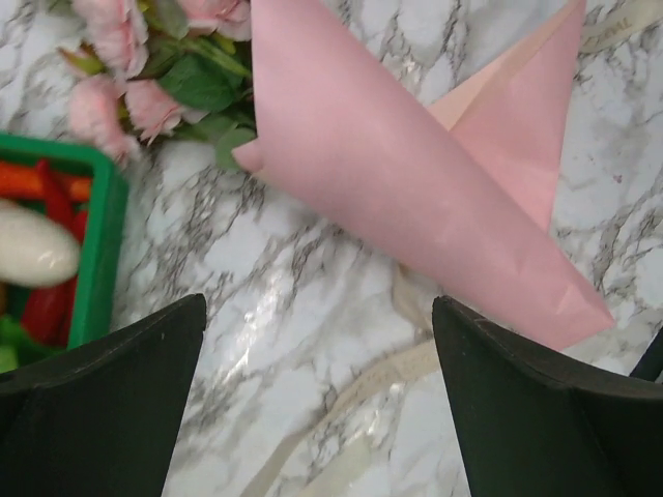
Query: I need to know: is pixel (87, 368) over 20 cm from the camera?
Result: no
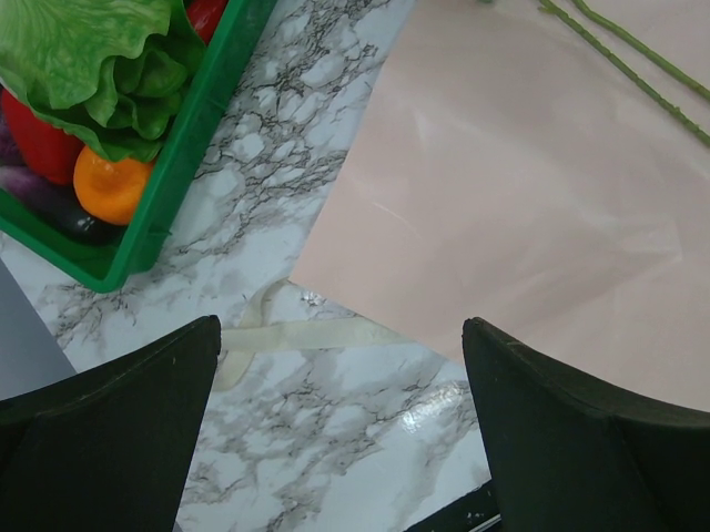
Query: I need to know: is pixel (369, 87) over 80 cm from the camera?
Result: no
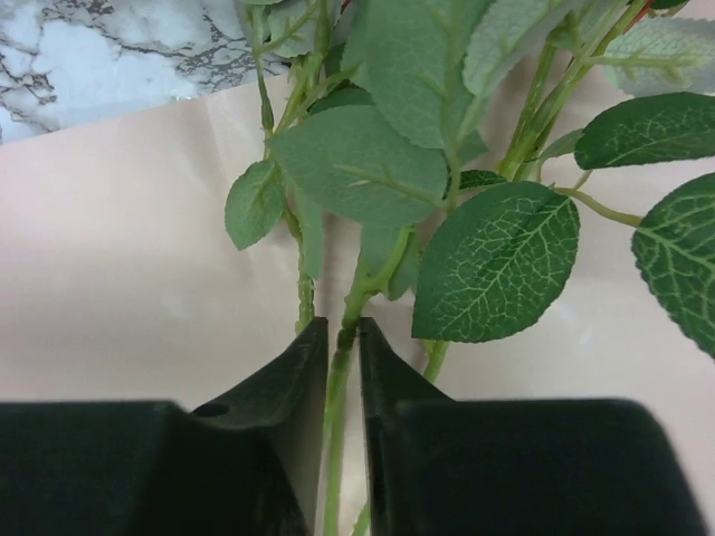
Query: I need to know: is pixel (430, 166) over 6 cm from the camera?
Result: yes
